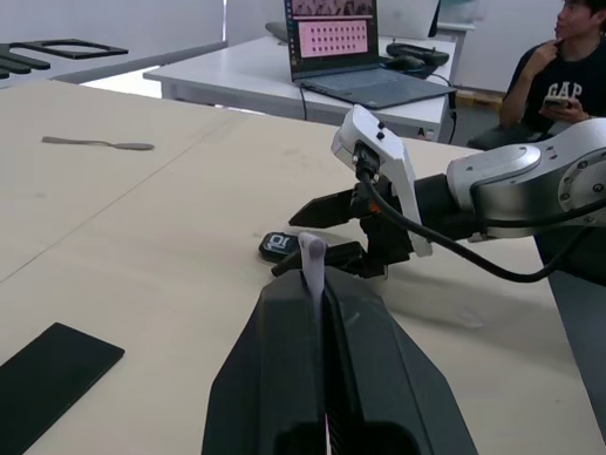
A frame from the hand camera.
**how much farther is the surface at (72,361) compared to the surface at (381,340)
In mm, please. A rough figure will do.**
198 millimetres

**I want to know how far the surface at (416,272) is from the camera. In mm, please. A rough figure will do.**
391 millimetres

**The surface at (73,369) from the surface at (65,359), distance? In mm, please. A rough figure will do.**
11 millimetres

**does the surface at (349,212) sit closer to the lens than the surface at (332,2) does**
yes

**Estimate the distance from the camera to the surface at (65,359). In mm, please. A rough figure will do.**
270 millimetres

